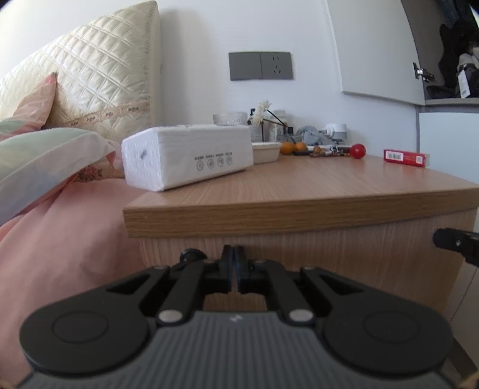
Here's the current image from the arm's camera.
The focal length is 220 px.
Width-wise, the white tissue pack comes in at 5.5 centimetres.
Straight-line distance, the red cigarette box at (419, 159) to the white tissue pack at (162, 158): 38.1 centimetres.
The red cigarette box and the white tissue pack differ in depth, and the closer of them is the white tissue pack.
